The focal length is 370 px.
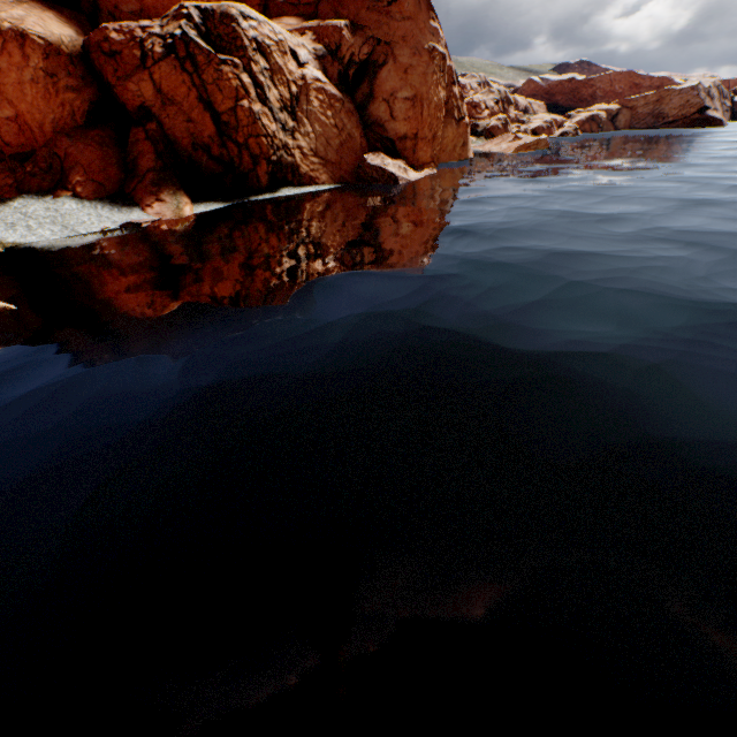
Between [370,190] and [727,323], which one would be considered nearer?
[727,323]

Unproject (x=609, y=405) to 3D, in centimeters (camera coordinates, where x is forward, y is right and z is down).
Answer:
(952, 623, 97)

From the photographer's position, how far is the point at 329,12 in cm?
4366

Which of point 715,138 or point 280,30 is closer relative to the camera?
point 280,30

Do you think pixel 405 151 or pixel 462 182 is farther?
pixel 405 151

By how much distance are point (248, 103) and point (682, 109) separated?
3616 inches

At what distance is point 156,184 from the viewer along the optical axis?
3350cm

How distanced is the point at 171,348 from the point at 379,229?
16.6 metres

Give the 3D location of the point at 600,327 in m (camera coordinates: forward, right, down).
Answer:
(12.80, 8.06, -1.42)

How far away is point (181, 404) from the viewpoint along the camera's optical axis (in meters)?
10.4

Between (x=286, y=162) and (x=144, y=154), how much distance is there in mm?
13059

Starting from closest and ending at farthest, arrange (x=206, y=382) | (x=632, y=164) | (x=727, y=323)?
1. (x=206, y=382)
2. (x=727, y=323)
3. (x=632, y=164)

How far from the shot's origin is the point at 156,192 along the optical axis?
3294cm

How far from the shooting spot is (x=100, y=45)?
3256cm

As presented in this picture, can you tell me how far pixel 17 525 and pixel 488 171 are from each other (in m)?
50.4

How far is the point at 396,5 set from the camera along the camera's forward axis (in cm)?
4253

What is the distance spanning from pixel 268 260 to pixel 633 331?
17.5m

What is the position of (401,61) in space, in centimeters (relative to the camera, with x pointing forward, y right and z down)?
(4397, 392, -3662)

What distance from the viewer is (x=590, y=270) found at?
17109 millimetres

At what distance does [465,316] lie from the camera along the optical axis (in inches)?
551

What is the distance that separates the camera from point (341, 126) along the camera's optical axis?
1636 inches

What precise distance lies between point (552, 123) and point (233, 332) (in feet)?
311

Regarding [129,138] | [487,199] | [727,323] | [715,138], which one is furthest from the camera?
[715,138]
